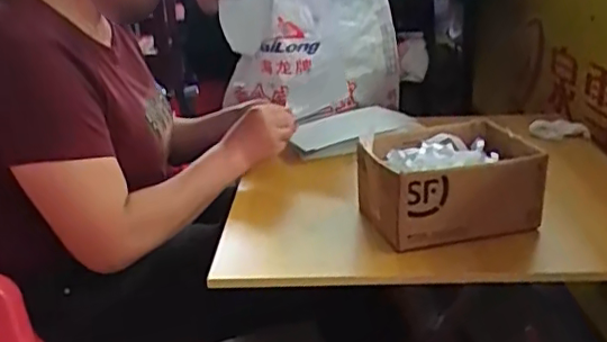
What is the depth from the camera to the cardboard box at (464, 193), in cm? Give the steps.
Edge pixels: (358, 198), (547, 168)
Real span across the line of sight: about 25.4 cm
Span in pixels = sqrt((547 - 358)^2 + (198 - 168)^2) = 191 px
Focal length: about 640 px
Distance = focal length * real span / span in pixels = 640 * 25.4 / 191 = 85.1 cm
